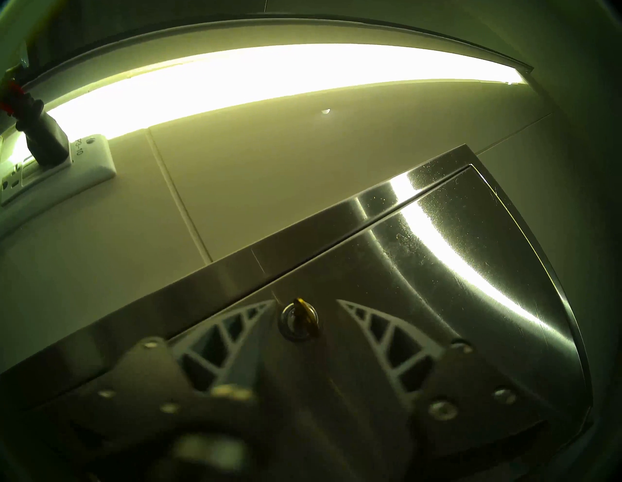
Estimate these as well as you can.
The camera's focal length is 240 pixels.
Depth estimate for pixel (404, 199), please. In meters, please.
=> Its depth is about 0.192 meters.
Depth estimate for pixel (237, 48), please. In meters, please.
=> Its depth is about 0.175 meters.
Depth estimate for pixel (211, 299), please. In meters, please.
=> Its depth is about 0.123 meters.
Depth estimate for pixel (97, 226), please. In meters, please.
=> Its depth is about 0.124 meters.
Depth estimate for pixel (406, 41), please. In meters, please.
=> Its depth is about 0.268 meters.
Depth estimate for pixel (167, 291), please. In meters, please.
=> Its depth is about 0.119 meters.
